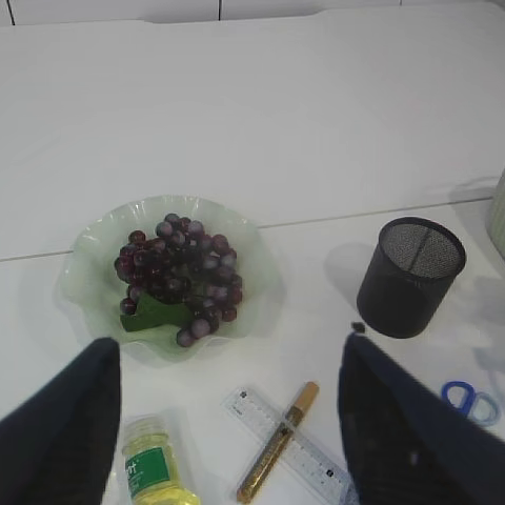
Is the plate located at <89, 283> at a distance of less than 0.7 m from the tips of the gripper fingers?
yes
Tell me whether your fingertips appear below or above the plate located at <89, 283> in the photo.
below
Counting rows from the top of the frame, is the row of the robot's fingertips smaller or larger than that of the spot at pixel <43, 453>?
smaller
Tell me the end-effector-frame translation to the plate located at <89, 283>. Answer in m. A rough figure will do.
0.14 m left, then 0.17 m down, then 0.39 m forward
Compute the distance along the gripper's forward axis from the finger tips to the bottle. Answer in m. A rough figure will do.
0.21 m
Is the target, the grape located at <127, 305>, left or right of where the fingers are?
left
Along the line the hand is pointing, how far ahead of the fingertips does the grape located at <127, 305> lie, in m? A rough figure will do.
0.36 m
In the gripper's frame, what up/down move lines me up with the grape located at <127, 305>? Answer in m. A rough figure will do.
0.18 m down
